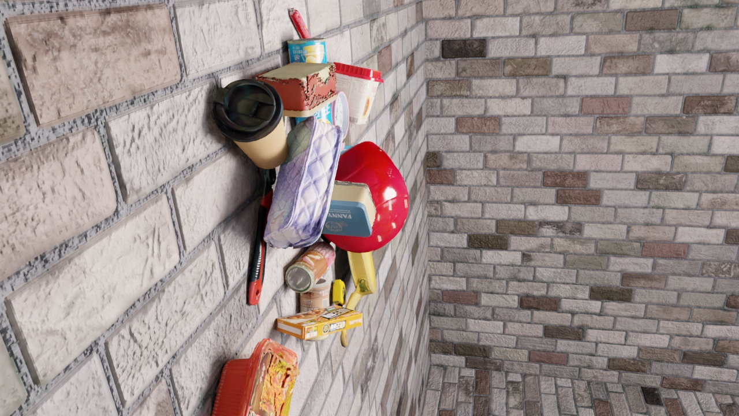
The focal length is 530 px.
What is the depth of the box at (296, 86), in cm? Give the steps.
Opposite edges: (256, 78), (335, 78)
Real span parallel to the image plane ≈ 12.8 cm
Span in the image = 335 − 256 = 79 px
Depth = focal length × real span / span in the image = 530 × 12.8 / 79 = 85.9 cm
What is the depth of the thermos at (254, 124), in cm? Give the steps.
Opposite edges: (259, 80), (259, 168)
Real span parallel to the image plane ≈ 12.3 cm
Span in the image = 168 − 80 = 88 px
Depth = focal length × real span / span in the image = 530 × 12.3 / 88 = 74.1 cm
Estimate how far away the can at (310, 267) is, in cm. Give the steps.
Opposite edges: (289, 288), (331, 246)
Real span parallel to the image plane ≈ 11.6 cm
Span in the image = √((331 − 289)² + (288 − 246)²) = 59 px
Depth = focal length × real span / span in the image = 530 × 11.6 / 59 = 104.2 cm
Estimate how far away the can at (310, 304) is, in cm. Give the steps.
Opposite edges: (321, 277), (317, 341)
Real span parallel to the image plane ≈ 12.6 cm
Span in the image = √((321 − 317)² + (341 − 277)²) = 64 px
Depth = focal length × real span / span in the image = 530 × 12.6 / 64 = 104.3 cm
